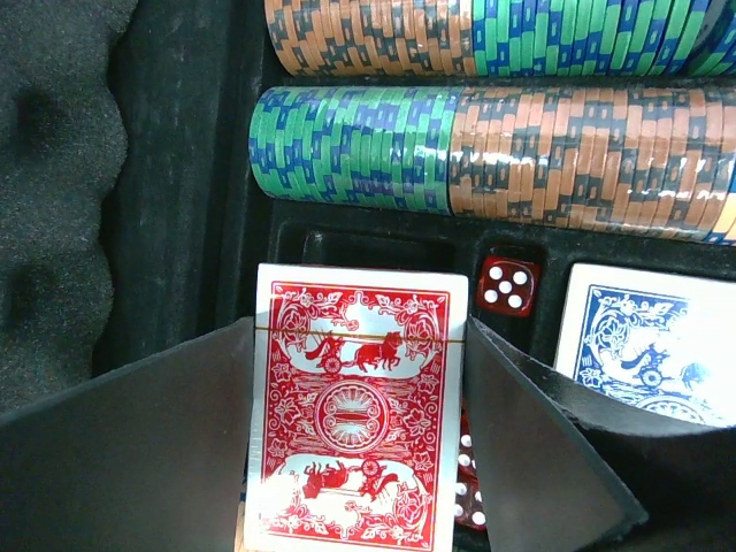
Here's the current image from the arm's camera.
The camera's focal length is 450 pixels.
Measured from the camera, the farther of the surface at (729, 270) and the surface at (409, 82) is the surface at (409, 82).
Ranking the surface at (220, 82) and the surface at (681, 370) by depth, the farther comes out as the surface at (220, 82).
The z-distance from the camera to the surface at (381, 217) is sixteen centimetres.
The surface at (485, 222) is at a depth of fourteen centimetres.
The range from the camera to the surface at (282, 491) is thirteen centimetres.
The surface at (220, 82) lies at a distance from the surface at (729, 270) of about sixteen centimetres.
